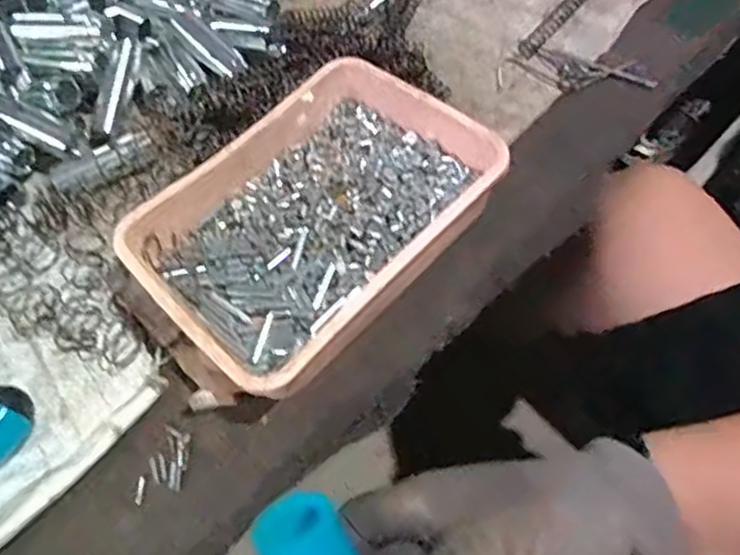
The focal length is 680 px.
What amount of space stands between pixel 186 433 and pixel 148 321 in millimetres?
72

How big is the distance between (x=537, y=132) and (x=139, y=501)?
322mm

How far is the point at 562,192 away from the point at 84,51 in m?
0.338

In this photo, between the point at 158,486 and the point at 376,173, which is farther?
the point at 376,173

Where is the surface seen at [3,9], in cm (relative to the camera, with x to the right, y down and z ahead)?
(-27.2, -19.9, 46.8)

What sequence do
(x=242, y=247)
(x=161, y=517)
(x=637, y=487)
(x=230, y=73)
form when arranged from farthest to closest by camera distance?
(x=230, y=73), (x=242, y=247), (x=161, y=517), (x=637, y=487)

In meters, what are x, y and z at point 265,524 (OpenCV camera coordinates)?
(-0.036, 0.083, 0.235)

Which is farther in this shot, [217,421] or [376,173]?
[376,173]

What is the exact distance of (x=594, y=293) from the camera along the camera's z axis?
52.5 cm

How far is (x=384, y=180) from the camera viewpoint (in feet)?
1.372

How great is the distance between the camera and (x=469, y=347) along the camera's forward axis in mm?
939

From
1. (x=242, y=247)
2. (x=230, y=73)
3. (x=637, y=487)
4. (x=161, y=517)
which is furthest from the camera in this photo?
(x=230, y=73)

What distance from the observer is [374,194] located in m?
0.415

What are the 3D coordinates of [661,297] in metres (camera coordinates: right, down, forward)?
(0.203, 0.012, 0.496)

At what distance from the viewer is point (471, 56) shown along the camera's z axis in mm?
483

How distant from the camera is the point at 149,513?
33.5 cm

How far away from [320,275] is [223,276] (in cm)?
5.7

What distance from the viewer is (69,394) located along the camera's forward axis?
0.370 metres

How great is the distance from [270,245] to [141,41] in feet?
0.683

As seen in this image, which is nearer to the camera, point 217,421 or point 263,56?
point 217,421

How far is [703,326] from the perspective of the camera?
514 mm

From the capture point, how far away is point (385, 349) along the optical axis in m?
0.374

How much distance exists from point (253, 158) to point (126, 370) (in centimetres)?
14.4
